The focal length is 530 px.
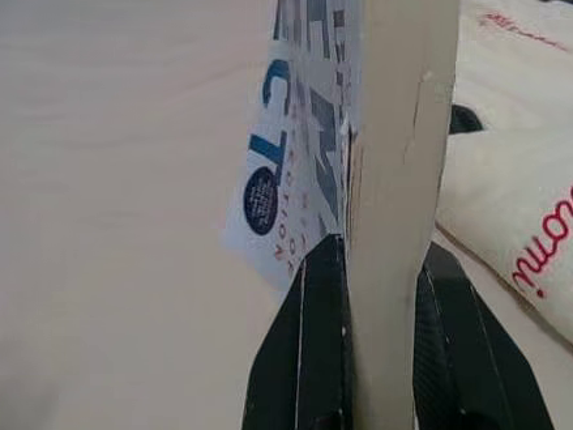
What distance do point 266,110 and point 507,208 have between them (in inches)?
10.17

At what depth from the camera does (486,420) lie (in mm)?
65

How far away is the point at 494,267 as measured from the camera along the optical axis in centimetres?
44.2

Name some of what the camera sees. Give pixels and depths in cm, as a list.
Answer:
- book [388,122]: 7.6 cm

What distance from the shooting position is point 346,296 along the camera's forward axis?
78mm

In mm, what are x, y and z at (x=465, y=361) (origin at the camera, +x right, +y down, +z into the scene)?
(23, 19, 69)

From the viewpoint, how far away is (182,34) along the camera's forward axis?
2.763 ft

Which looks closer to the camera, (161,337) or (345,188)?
(345,188)

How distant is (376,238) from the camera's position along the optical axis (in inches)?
3.06

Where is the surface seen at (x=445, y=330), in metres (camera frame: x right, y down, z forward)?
(0.021, 0.015, 0.071)

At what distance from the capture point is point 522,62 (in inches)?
22.80

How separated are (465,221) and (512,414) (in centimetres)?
41.0

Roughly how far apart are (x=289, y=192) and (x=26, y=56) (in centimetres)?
79.4

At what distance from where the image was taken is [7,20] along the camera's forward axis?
3.102 feet

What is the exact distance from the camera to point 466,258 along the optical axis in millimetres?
471

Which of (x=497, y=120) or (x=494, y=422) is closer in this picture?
(x=494, y=422)

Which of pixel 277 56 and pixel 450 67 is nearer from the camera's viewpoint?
pixel 450 67
